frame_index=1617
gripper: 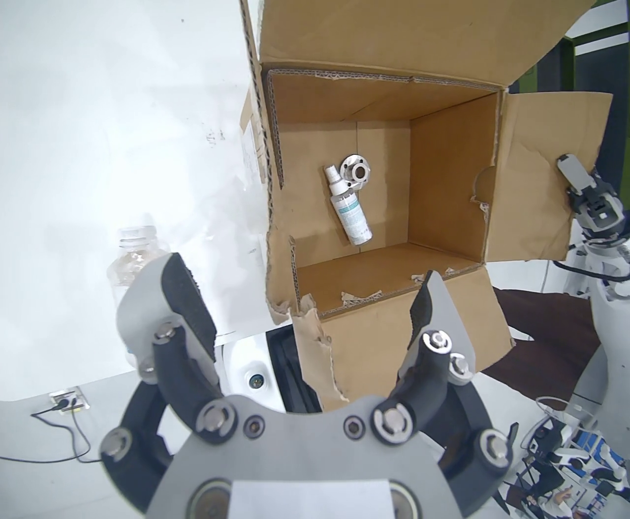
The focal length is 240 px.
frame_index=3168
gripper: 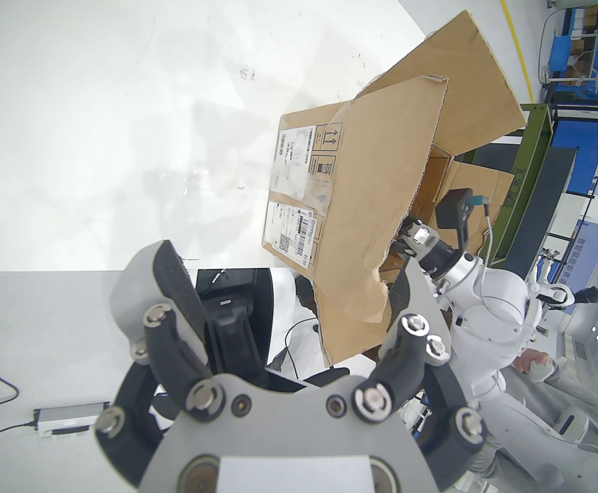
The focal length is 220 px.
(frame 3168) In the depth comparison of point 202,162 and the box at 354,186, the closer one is the box at 354,186.
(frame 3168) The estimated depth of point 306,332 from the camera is 66 inches.
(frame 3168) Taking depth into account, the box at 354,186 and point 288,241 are 6 inches apart.
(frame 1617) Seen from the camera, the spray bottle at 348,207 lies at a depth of 14 inches.
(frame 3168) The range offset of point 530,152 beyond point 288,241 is 17 inches.
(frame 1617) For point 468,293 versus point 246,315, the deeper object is point 246,315.
